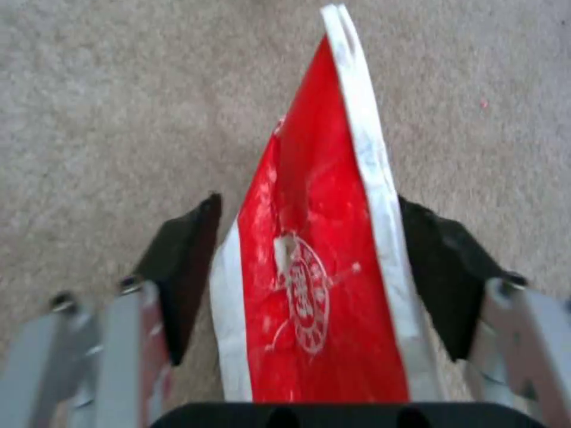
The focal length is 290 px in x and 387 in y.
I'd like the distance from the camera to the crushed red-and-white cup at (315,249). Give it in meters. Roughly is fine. 0.13 meters
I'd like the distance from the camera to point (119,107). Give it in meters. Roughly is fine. 0.17 meters
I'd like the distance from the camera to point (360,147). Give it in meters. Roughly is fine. 0.12 meters
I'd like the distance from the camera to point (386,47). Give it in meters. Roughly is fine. 0.26 meters
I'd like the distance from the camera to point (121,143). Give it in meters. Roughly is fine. 0.17 meters
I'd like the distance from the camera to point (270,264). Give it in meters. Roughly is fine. 0.16 meters
